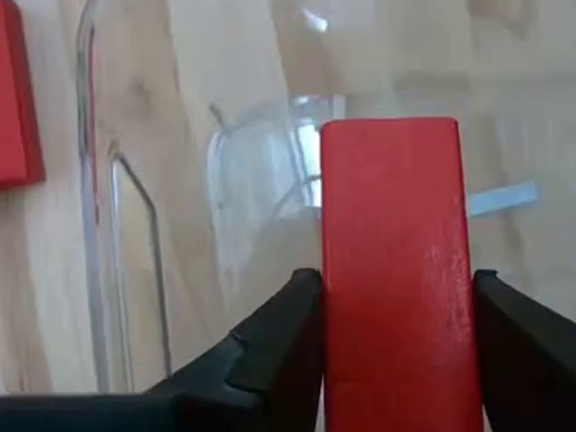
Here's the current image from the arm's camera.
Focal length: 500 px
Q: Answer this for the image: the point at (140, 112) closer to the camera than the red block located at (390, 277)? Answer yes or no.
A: no
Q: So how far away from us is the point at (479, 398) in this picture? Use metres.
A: 0.089m
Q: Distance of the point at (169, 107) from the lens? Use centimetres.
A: 21.8cm
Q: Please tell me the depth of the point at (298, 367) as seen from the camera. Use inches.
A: 2.9in
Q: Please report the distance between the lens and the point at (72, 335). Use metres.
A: 0.213m
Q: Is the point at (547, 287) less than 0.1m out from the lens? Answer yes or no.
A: no
